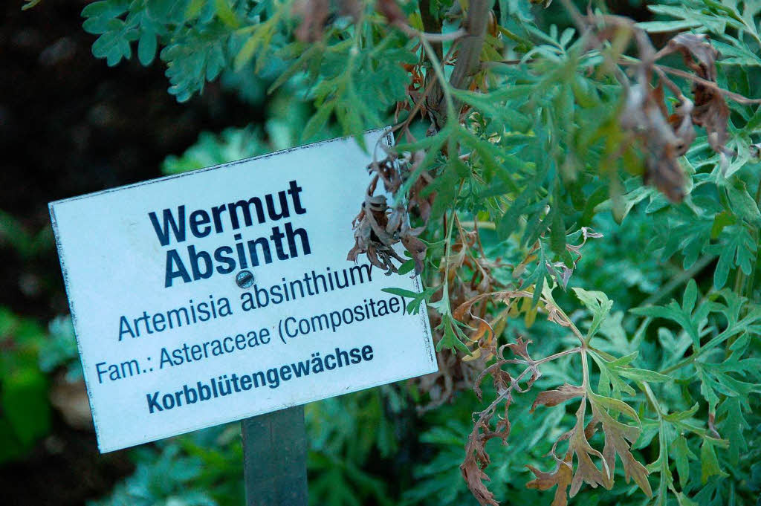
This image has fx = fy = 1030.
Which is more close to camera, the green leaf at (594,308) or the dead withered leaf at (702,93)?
The dead withered leaf.
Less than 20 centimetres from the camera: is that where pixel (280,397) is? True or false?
False.
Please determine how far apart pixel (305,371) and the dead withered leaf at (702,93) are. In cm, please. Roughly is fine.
Approx. 17 centimetres.
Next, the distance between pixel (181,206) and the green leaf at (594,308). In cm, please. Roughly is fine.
Approx. 16 centimetres.
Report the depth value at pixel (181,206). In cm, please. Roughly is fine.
Approx. 38 centimetres.
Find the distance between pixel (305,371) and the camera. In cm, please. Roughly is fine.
Approx. 39 centimetres.
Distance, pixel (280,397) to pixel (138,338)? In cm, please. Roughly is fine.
Approx. 6 centimetres.
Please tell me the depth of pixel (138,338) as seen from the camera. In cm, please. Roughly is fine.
Approx. 38 centimetres.
